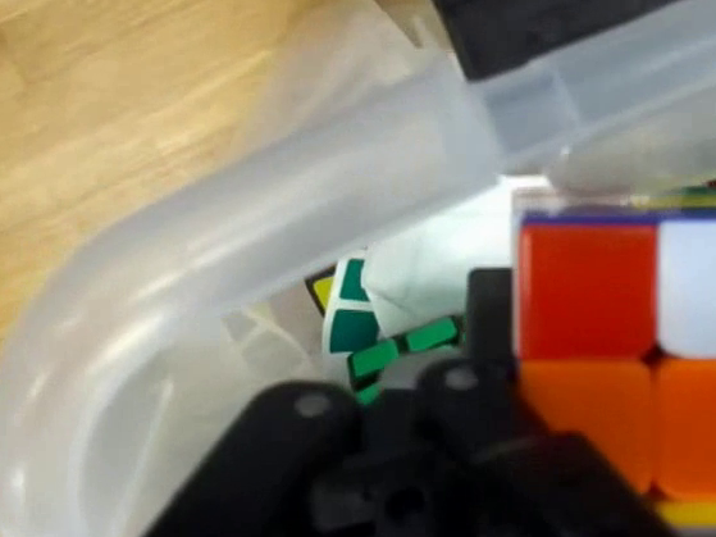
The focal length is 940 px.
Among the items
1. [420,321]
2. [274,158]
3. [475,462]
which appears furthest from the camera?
[420,321]

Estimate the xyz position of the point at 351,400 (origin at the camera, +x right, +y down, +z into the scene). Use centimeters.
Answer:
(-0.1, 1.7, 12.1)

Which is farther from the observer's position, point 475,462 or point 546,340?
point 546,340

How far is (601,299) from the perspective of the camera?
0.395ft

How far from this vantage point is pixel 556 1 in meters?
0.161

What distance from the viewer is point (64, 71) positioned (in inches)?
15.47

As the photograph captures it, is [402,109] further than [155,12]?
No

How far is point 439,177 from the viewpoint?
0.119 metres

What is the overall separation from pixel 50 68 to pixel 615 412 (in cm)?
32.7

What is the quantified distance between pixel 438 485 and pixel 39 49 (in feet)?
1.057

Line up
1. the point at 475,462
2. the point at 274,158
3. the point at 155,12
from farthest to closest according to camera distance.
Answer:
the point at 155,12
the point at 274,158
the point at 475,462

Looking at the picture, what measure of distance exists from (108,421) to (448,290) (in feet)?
0.539

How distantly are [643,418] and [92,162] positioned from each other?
32.9 centimetres

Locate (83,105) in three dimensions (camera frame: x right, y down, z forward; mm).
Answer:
(-109, -66, 399)

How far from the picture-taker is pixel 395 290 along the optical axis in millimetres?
296

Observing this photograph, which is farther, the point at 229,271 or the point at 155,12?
the point at 155,12

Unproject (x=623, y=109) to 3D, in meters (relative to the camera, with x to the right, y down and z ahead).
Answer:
(0.034, -0.020, 0.116)

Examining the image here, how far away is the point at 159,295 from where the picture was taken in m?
0.128

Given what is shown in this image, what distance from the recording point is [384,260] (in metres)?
0.293

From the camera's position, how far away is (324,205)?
121mm

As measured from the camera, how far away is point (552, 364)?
123 mm

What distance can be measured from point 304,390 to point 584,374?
0.036 metres
